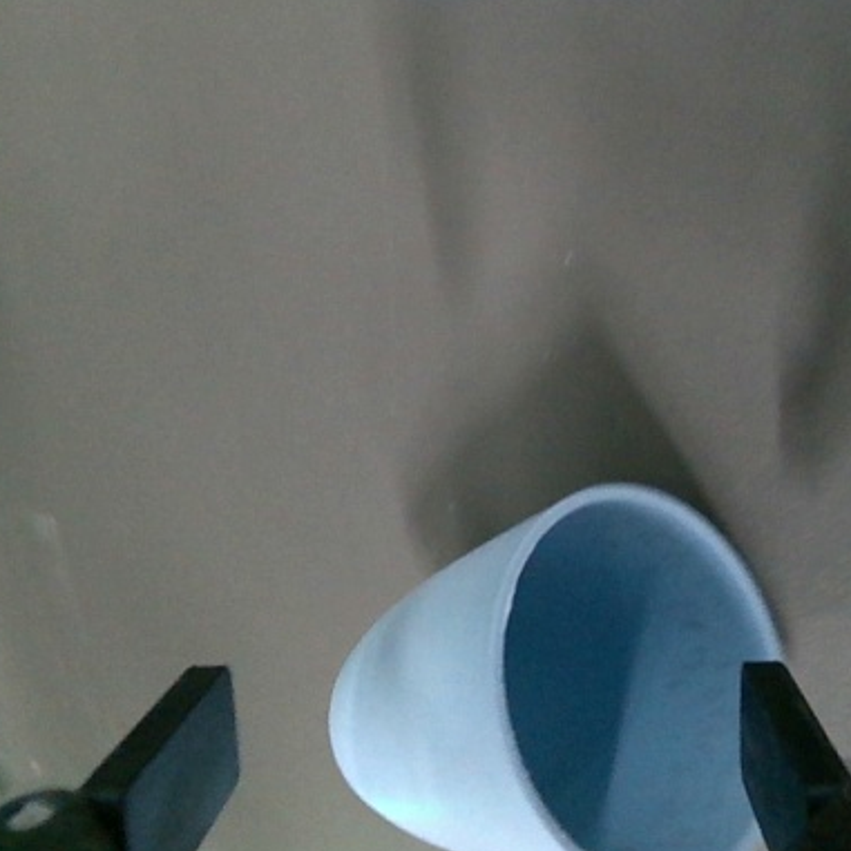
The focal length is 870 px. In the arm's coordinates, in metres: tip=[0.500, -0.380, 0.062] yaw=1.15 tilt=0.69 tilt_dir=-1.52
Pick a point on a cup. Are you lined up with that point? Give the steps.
Cup: at (472, 706)
Going straight down, the gripper lands at: (490, 718)
Offset right in the image ≈ 0.004 m
Offset up in the image ≈ 0.011 m
Image right, in the arm's axes = (cos(yaw), sin(yaw)) = (cos(1.15), sin(1.15)) = (0.408, 0.913)
Image up, in the arm's axes = (-sin(yaw), cos(yaw)) = (-0.913, 0.408)
Move = offset right × image right + offset up × image up = 0.004 × (0.408, 0.913) + 0.011 × (-0.913, 0.408) = (-0.008, 0.008) m
Target = tip + move = (0.500, -0.380) + (-0.008, 0.008) = (0.492, -0.372) m
Distance to move = √((-0.008)² + 0.008²) = 0.011 m
Lined up (within 0.02 m)? 0.011 < 0.02, so yes
